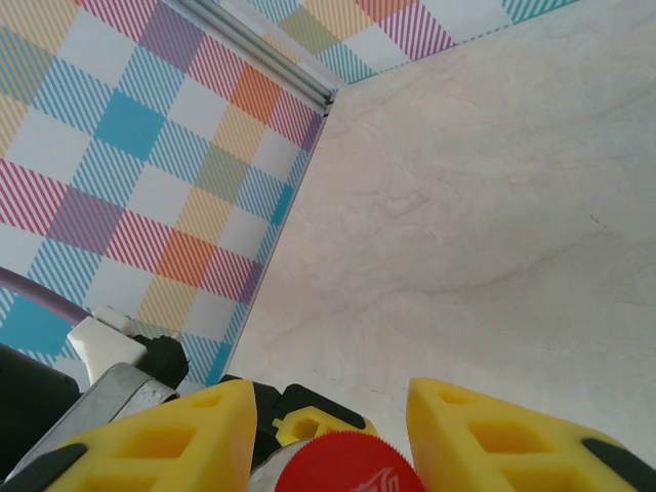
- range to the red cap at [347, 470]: 7.5cm
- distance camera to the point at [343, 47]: 68.5cm
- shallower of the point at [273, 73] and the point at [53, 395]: the point at [53, 395]
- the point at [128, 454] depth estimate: 6.4cm
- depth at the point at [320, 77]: 80.4cm
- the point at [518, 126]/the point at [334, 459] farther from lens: the point at [518, 126]
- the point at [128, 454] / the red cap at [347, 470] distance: 3.8cm
